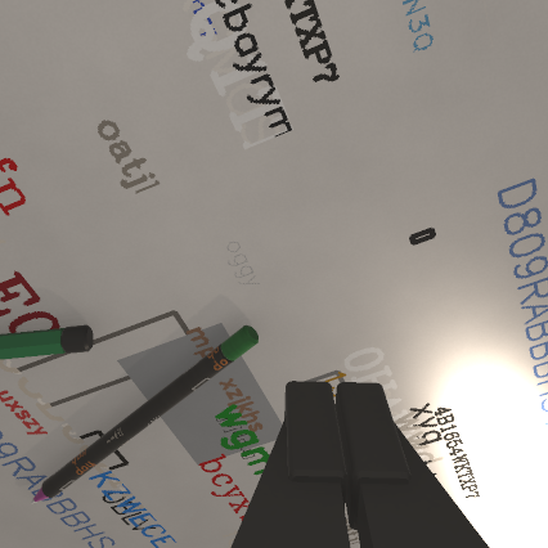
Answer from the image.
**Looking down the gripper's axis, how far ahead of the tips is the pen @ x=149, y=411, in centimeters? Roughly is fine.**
11

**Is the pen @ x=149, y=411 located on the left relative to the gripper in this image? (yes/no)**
Yes.

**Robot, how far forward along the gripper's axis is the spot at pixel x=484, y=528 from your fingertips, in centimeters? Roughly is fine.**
15

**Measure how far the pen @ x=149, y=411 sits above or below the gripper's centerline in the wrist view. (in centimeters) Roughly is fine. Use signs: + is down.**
+8

